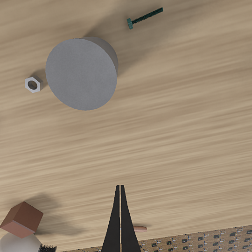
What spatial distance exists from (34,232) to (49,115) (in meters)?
0.17

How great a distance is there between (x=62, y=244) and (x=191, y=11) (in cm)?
38.9

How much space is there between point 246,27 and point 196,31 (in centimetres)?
4.0

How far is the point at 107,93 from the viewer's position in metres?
0.10

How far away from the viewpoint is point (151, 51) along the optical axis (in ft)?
0.44

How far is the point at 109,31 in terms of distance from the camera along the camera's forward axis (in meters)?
0.13

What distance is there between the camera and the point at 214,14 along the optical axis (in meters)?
0.12

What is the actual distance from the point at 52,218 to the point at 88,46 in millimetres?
270

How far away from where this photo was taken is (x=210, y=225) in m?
0.27

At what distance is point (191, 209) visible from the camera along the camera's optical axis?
24.9 cm

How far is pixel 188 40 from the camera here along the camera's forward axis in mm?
132

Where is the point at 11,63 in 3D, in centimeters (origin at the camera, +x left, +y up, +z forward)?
(9.9, 5.4, 13.7)

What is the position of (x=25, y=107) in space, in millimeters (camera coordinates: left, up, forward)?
(99, 18, 158)

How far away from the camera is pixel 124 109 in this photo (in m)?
0.16

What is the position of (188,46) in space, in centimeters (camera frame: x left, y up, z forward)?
(-5.2, 6.7, 13.4)

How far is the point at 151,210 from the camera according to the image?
24.9 centimetres
